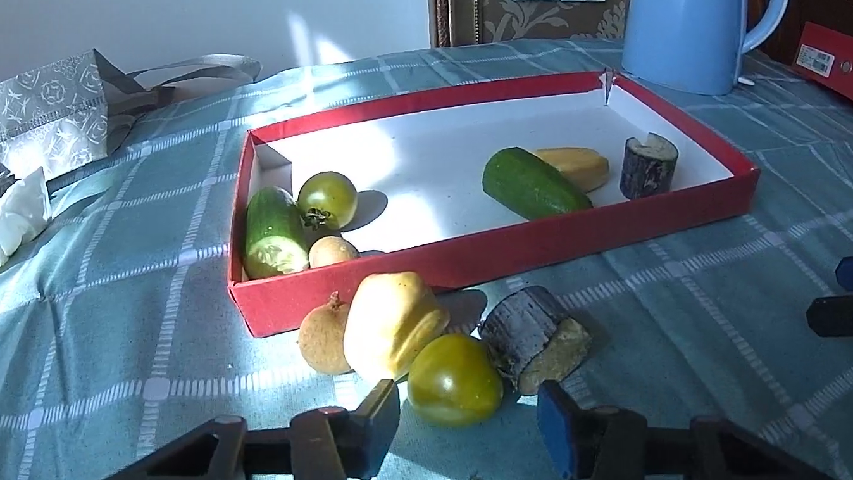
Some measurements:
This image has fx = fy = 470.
(1) With x increasing rightward, is the step dx from the image centre to the blue kettle @ [686, 39] positive?
Solution: Yes
(2) If the two were slid sideways, each keeping its distance from the camera, until they overlapped in the picture, which of the yellow fruit @ [395, 316] or the blue kettle @ [686, 39] would be on top?
Solution: The yellow fruit
(3) Once the picture is given a quarter turn to the left, is the yellow fruit @ [395, 316] positioned lower or higher than the blue kettle @ [686, 39]?
Solution: Lower
